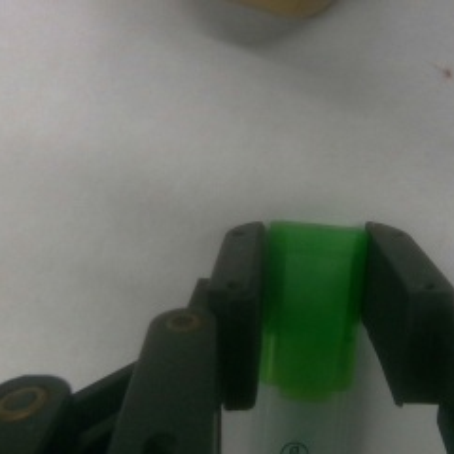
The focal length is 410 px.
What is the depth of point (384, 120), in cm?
10.9
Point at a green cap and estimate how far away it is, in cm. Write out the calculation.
Position in the image: (314, 252)
Endpoints: (303, 400), (319, 226)
Size in pixels = √((319 - 303)² + (400 - 226)²) = 175 px
Actual size ≈ 3.9 cm
Distance = focal length · actual size / size in pixels = 410 · 3.9 / 175 = 9.1 cm
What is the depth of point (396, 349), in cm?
7.6
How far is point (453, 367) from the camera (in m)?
0.067
